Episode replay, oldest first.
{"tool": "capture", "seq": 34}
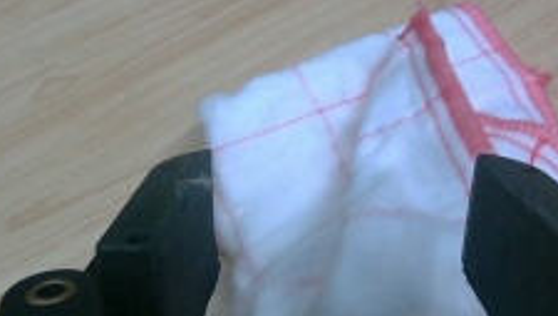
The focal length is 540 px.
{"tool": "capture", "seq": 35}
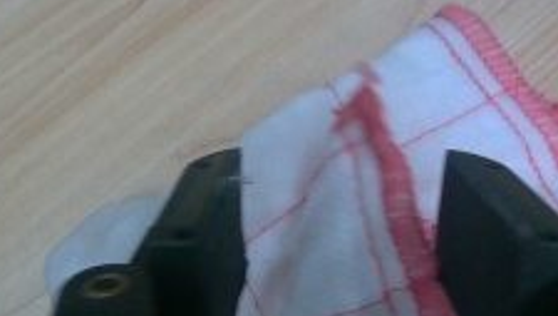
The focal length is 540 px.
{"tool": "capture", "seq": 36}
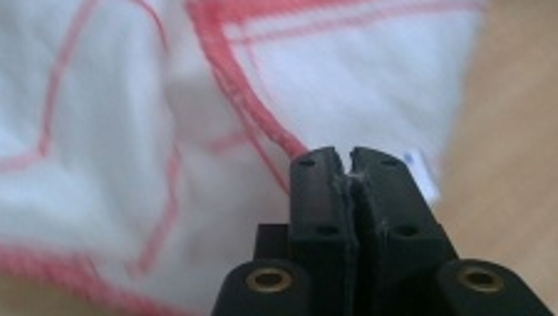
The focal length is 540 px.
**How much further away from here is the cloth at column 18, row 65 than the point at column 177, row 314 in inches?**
1.6 inches

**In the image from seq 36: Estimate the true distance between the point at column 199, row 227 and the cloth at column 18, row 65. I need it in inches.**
2.9 inches

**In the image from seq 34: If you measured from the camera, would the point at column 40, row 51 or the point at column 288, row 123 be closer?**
the point at column 288, row 123

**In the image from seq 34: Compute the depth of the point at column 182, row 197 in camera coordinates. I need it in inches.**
3.4 inches

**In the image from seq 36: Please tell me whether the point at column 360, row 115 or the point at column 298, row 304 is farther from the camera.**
the point at column 360, row 115

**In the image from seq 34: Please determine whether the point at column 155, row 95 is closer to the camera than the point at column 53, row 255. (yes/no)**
no

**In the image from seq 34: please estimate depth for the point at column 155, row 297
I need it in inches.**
2.9 inches

